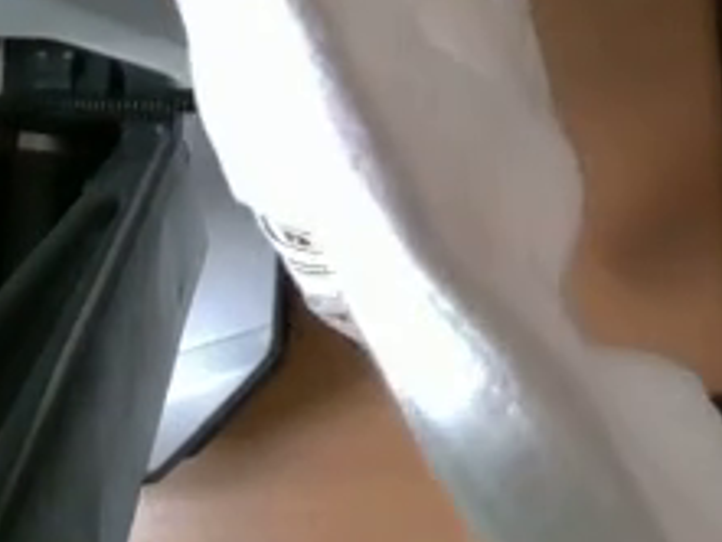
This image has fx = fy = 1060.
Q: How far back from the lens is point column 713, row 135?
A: I'd estimate 1127 mm.
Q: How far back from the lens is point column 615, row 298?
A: I'd estimate 1137 mm.
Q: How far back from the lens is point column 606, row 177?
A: I'd estimate 1145 mm.
